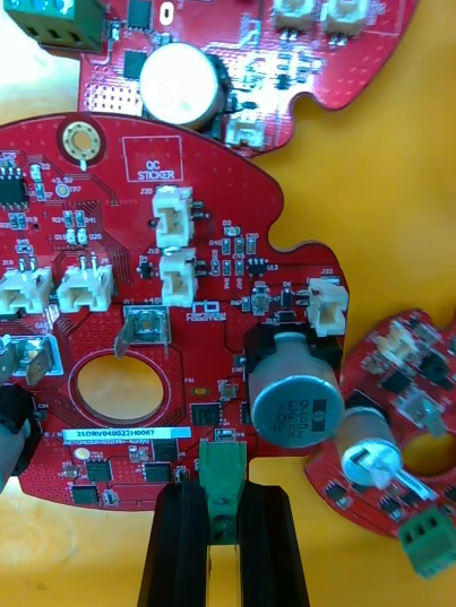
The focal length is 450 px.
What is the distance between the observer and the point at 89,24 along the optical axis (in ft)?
0.30

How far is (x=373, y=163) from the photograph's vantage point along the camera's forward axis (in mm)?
116

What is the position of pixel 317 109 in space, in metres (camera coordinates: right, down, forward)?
(0.023, -0.049, 0.111)

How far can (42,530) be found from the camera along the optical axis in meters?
0.15

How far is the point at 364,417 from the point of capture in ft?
0.41

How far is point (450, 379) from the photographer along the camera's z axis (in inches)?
4.94

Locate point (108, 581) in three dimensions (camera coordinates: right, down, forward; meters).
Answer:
(-0.041, 0.096, 0.155)

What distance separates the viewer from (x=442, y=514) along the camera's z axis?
5.75 inches

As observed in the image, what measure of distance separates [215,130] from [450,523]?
142mm

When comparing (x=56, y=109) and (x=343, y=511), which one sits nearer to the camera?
(x=56, y=109)

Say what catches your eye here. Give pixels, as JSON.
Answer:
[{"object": "green terminal block", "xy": [222, 479]}]

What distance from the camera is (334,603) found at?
0.543ft

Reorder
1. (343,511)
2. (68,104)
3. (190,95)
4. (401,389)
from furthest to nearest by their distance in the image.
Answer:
(343,511) > (401,389) > (68,104) > (190,95)

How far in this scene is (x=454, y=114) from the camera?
113 mm

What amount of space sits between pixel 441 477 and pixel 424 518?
0.02 metres

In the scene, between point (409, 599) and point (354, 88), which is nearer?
point (354, 88)

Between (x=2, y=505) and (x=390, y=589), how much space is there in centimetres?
14.0
